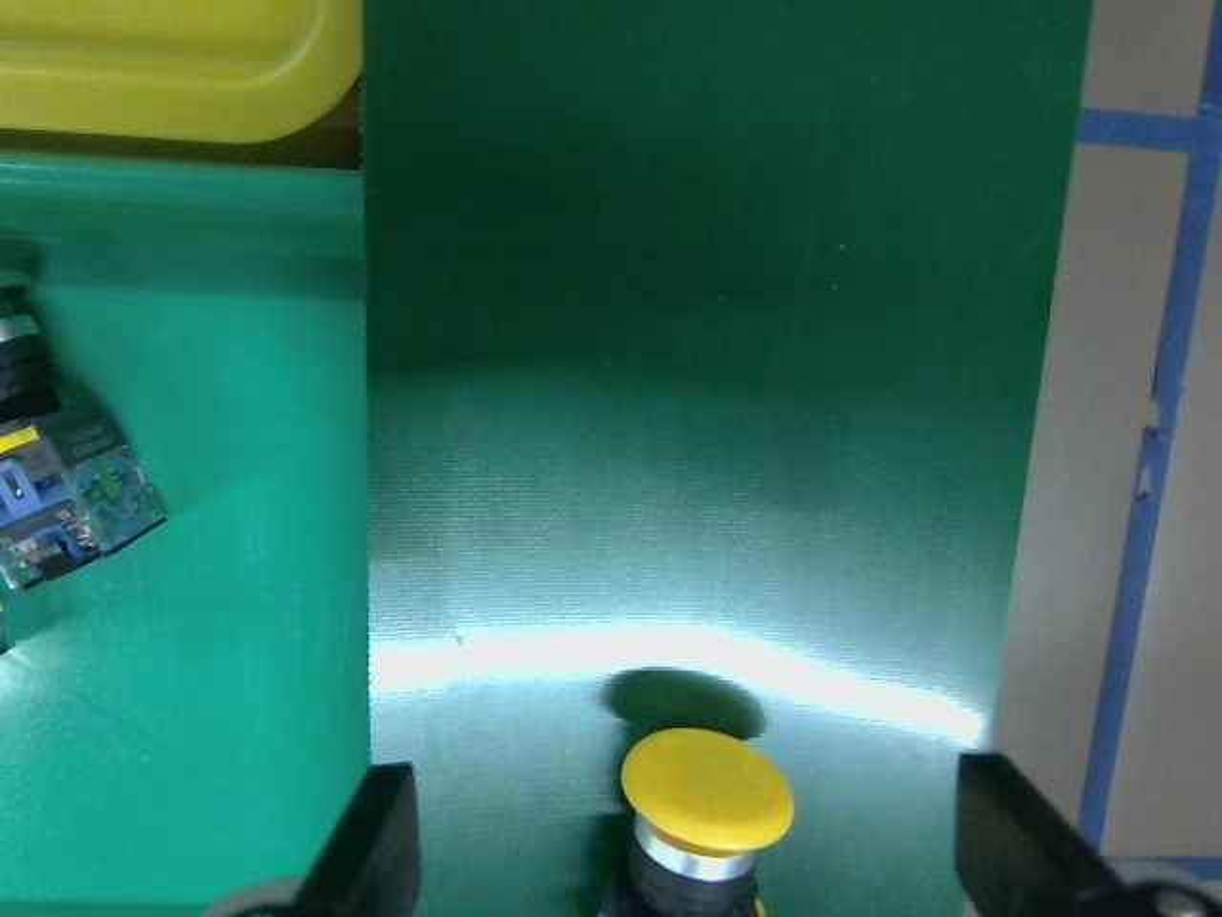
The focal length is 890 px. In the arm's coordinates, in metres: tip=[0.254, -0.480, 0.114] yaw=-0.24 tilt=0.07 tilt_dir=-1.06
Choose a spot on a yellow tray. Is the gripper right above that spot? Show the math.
Yellow tray: pixel (231, 71)
Where the gripper would land: (656, 673)
Error right in the image ≈ -0.102 m
Error up in the image ≈ 0.146 m
Image right, in the arm's axes = (cos(yaw), sin(yaw)) = (cos(-0.24), sin(-0.24)) = (0.971, -0.238)
Image up, in the arm's axes = (-sin(yaw), cos(yaw)) = (0.238, 0.971)
Move = error right × image right + error up × image up = -0.102 × (0.971, -0.238) + 0.146 × (0.238, 0.971) = (-0.064, 0.166) m
New position = tip + move = (0.254, -0.480) + (-0.064, 0.166) = (0.190, -0.314) m
Length of the move = √((-0.064)² + 0.166²) = 0.178 m
Lined up (within 0.02 m)? 0.178 ≥ 0.02, so no
